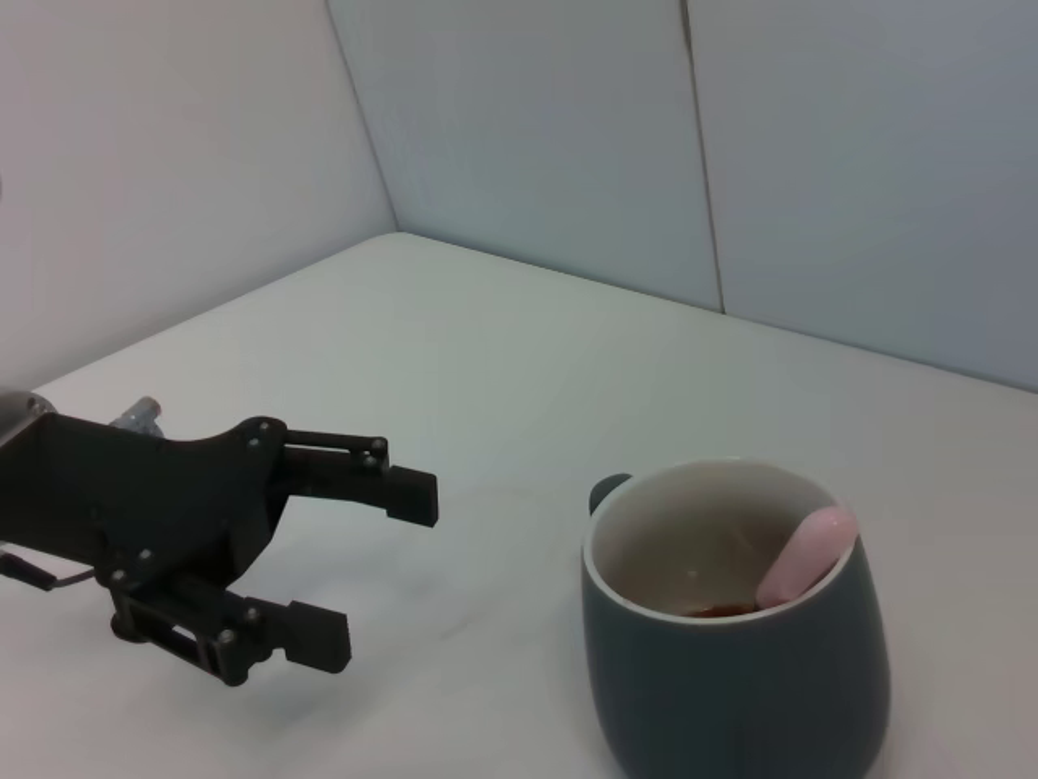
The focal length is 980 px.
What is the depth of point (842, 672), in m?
0.274
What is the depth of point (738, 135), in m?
0.510
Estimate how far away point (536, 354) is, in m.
0.603
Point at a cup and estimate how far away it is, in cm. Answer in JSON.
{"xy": [740, 648], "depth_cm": 25.9}
